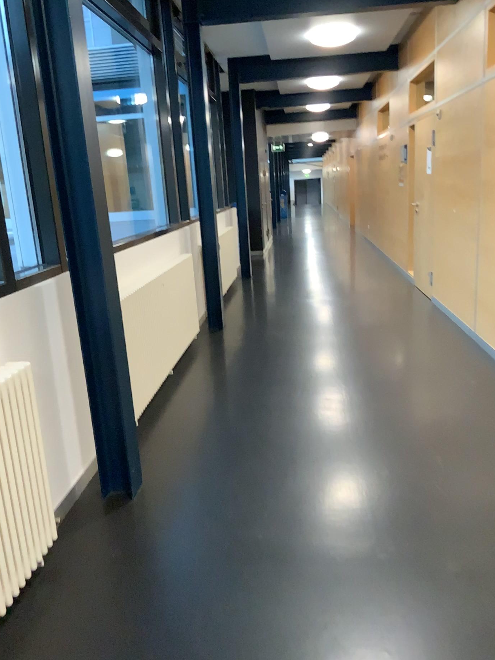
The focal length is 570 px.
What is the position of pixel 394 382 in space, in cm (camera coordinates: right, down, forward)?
(104, 37, 402)

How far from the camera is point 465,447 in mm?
3035

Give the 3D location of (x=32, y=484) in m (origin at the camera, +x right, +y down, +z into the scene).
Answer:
(-0.78, 0.56, 2.08)

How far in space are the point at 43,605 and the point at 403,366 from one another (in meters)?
3.08

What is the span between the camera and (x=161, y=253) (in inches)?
165

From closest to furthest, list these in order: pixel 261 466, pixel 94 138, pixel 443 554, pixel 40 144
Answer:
pixel 443 554 < pixel 94 138 < pixel 40 144 < pixel 261 466

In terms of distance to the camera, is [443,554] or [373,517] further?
[373,517]

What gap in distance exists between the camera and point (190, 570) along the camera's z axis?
2.19m

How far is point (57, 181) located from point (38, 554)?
1.55 meters

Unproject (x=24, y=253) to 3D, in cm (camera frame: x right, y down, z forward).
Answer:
(-106, -36, 271)

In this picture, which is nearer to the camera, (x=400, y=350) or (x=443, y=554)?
(x=443, y=554)

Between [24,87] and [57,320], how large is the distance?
1079 millimetres

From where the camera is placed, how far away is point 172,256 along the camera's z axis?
4.44 m

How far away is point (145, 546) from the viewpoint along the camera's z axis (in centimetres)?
236

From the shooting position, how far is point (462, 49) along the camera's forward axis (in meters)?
4.71

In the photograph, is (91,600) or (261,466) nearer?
(91,600)

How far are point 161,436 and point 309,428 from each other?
88 cm

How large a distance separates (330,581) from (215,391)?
213 centimetres

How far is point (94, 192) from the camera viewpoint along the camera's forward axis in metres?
2.42

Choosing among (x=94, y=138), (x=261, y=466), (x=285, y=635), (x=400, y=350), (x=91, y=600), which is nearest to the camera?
(x=285, y=635)

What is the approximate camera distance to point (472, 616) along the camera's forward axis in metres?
1.88

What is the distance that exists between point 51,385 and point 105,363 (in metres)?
0.25

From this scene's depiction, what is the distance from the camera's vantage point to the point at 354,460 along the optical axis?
2970 mm
